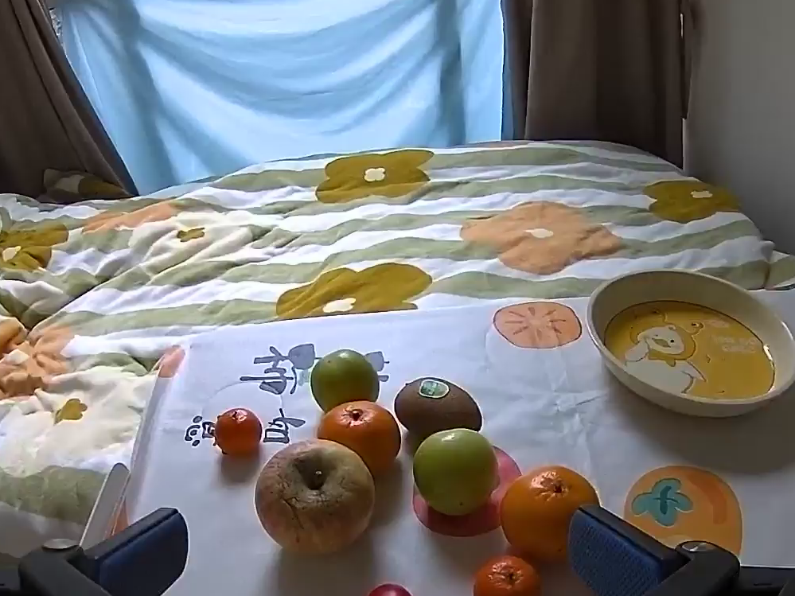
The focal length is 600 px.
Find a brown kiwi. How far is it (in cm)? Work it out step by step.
Position in the image: (429, 405)
Edges: (395, 413), (474, 400)
Span in pixels = √((474 - 395)² + (413 - 400)²) = 80 px
Physical span ≈ 5.7 cm
Depth = focal length · physical span / span in pixels = 600 · 5.7 / 80 = 42.8 cm
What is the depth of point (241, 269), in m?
1.09
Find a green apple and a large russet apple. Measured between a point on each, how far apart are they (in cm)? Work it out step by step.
Green apple: at (456, 463), depth ≈ 36.2 cm
Large russet apple: at (314, 492), depth ≈ 34.2 cm
Gap across the image ≈ 8.6 cm
Depth gap = 36.2 - 34.2 = 2.0 cm
Distance = √(gap across the image² + depth gap²) = √(8.6² + 2.0²) = 8.8 cm
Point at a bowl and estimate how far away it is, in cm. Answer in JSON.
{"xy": [690, 340], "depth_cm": 48.6}
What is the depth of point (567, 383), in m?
0.47
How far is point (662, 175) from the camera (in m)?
1.25
